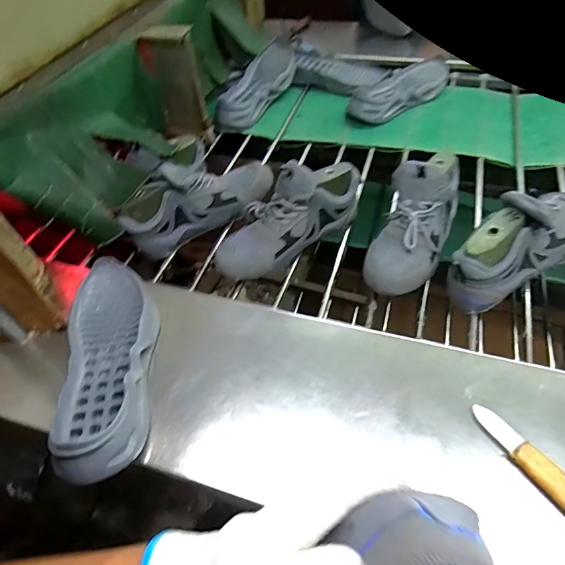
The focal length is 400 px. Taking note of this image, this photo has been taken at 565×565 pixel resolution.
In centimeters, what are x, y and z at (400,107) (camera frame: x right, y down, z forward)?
(26.6, -39.3, 90.1)

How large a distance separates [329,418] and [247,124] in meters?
0.702

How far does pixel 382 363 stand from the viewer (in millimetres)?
496

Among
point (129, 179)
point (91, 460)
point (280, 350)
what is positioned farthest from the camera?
point (129, 179)

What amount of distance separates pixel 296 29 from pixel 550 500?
1243mm

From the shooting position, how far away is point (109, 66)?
0.676 m

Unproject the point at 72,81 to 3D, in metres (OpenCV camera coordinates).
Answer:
(-0.321, -0.308, 0.612)

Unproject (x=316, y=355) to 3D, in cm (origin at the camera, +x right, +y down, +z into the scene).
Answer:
(4.4, 9.4, 51.3)

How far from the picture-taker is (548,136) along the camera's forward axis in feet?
2.601

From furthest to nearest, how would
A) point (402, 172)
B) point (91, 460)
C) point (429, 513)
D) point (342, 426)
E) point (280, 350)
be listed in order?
point (402, 172) → point (280, 350) → point (342, 426) → point (91, 460) → point (429, 513)

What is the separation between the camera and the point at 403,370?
1.600 ft

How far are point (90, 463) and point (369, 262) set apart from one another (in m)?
0.423

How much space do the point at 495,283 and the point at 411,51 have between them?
867mm

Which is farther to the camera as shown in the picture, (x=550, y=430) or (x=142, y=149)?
(x=142, y=149)

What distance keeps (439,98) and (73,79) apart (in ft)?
2.543

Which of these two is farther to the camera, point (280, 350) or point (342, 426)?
point (280, 350)

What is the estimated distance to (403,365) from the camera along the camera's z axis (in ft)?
1.612

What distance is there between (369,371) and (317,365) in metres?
0.064

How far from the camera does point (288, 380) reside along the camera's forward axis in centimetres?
49.6

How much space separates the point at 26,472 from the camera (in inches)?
25.38

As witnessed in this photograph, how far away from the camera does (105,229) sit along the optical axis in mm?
624

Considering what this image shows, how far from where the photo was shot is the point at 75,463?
0.398 meters
